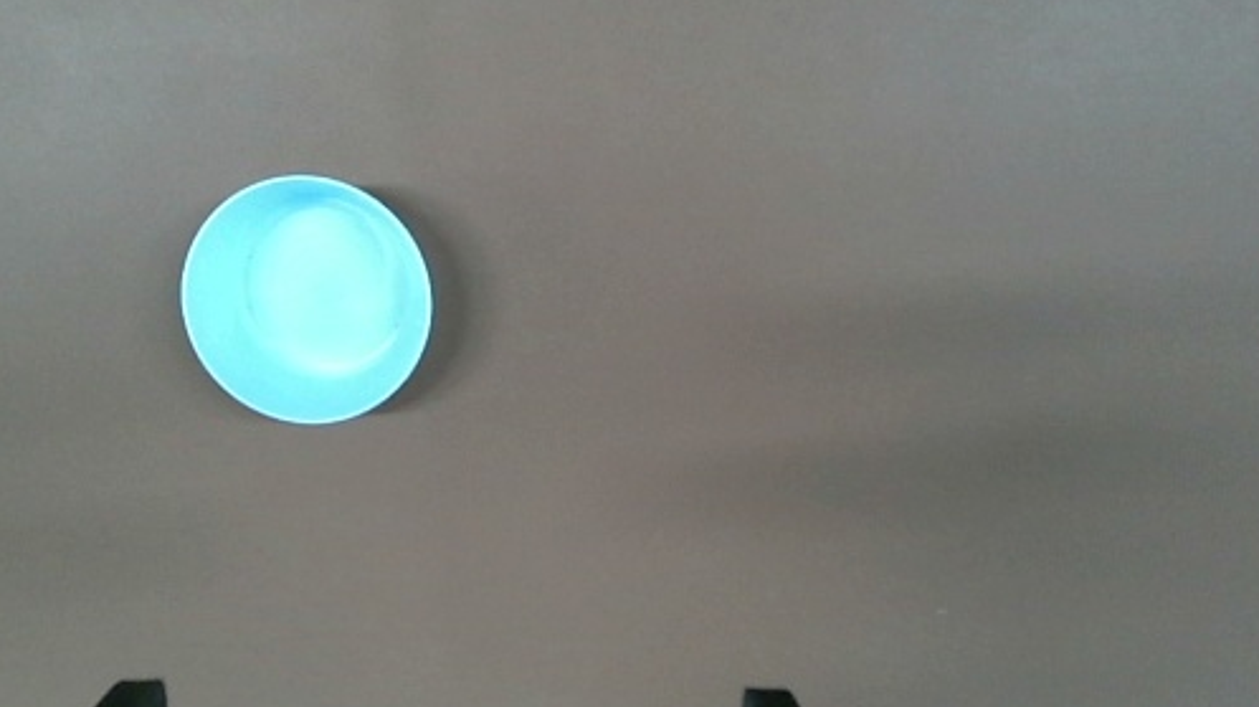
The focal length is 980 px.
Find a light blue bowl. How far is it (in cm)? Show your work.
Pixel: (305, 297)
Opposite edges: (215, 209), (395, 388)
Size in pixels = √((395 - 215)² + (388 - 209)²) = 254 px
Real size ≈ 12.0 cm
Depth = focal length · real size / size in pixels = 980 · 12.0 / 254 = 46.3 cm
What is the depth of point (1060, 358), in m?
0.505
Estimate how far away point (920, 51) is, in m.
0.474
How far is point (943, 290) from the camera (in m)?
0.499
